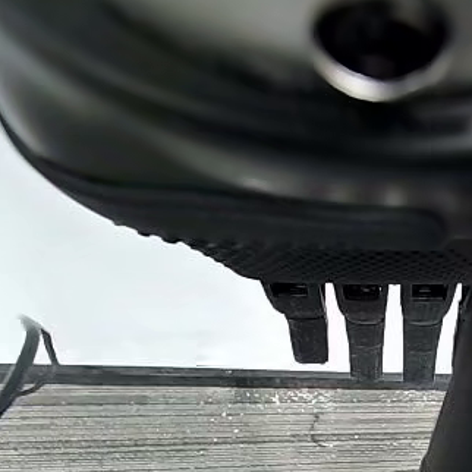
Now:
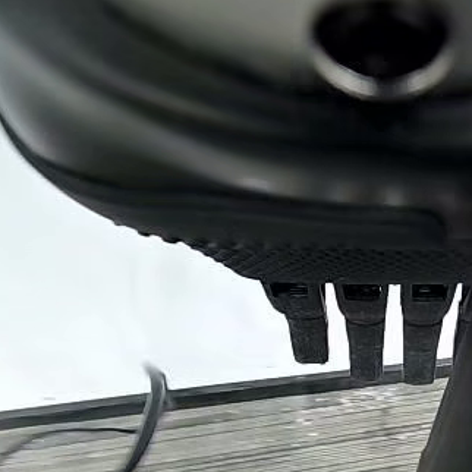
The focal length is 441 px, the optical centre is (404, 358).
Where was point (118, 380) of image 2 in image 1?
[16, 344]
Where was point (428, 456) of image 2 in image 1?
on the gripper
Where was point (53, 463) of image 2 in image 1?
out of view
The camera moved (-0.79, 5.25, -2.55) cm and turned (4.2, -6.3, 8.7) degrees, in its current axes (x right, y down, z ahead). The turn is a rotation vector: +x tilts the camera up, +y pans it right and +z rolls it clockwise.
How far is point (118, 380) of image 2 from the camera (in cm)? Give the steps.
Match in image 1: (16, 344)
Lens distortion: small
Corrected for the turn = (16, 344) rotated by (-4.2, 6.3, -8.7) degrees = (97, 427)
Parallax in y = 427 - 380 = 47 px
Pixels from centre = 427 - 358 = 69 px
Depth = (focal length × move down - pixels from centre × move ahead) / parallax = (441 × 5.25 - 69 × (-2.55)) / 47 = (2315.25 - (-175.95)) / 47 = 2491.2 / 47 = 53.0 cm
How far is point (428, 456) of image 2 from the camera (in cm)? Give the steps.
Match in image 1: it moves with the camera, so can't triangulate
Estimated depth ≈ 7.9 cm
